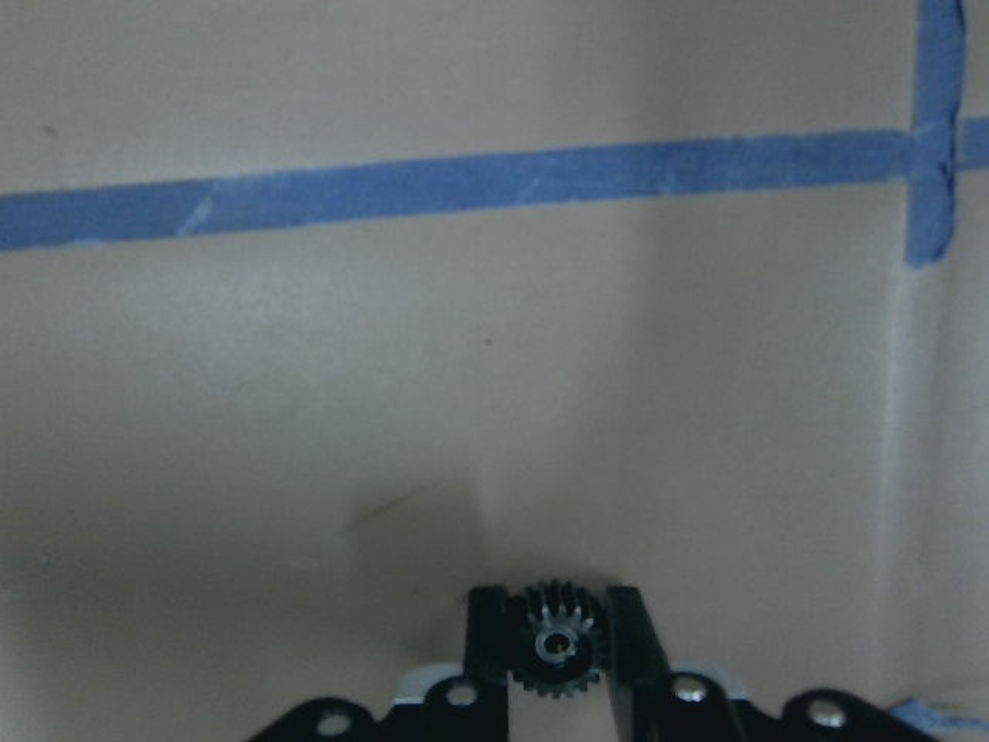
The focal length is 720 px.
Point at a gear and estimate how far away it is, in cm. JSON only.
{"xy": [561, 650], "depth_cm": 13.7}
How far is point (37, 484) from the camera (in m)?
0.142
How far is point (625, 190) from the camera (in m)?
0.136
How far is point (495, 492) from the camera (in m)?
0.148
